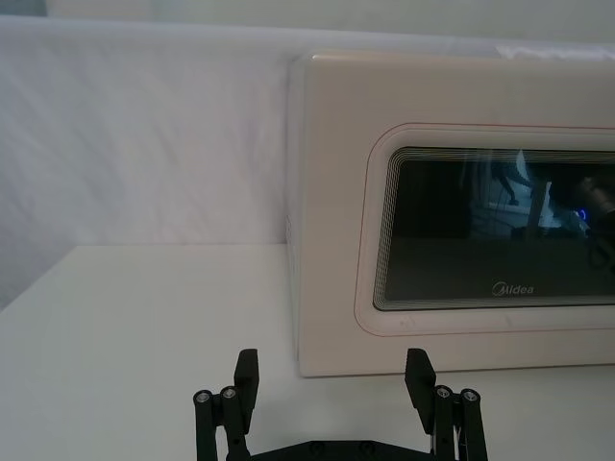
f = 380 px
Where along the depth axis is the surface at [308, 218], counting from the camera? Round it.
About 0.24 metres from the camera.
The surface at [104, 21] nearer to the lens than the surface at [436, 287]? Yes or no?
No
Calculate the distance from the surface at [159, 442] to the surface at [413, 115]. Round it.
They're about 0.27 metres apart.
